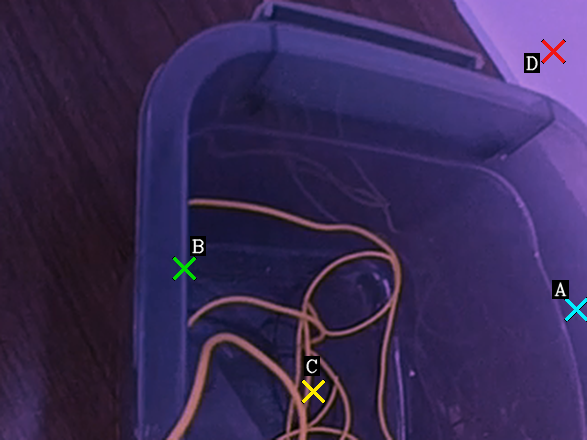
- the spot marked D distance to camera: 41 centimeters
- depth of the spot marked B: 12 centimeters
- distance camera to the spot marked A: 23 centimeters
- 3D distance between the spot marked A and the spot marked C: 12 centimeters
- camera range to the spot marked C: 27 centimeters
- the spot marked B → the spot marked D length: 38 centimeters
